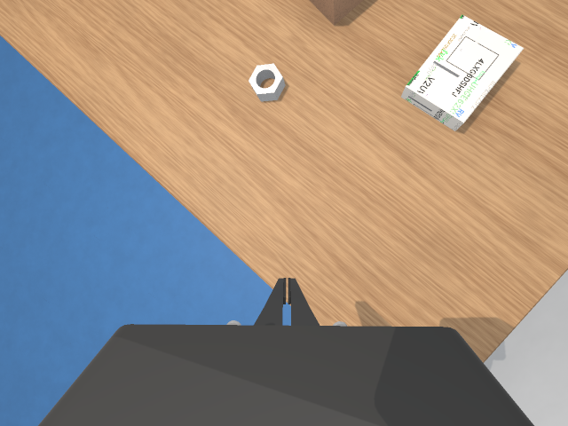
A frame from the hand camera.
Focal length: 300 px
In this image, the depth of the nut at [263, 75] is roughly 32.4 centimeters.
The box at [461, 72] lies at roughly 27.4 centimeters from the camera.
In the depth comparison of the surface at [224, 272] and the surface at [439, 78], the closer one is the surface at [439, 78].
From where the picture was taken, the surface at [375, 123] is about 30.6 centimeters away.
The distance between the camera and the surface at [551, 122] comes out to 27.8 centimeters.
